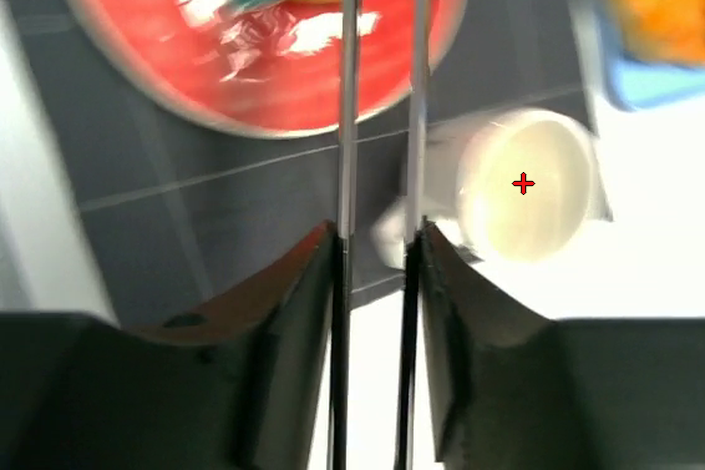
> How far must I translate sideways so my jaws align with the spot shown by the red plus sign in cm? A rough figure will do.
7 centimeters to the right or so.
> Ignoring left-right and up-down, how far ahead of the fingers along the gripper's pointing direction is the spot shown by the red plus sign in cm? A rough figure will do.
8 centimeters in the pointing direction.
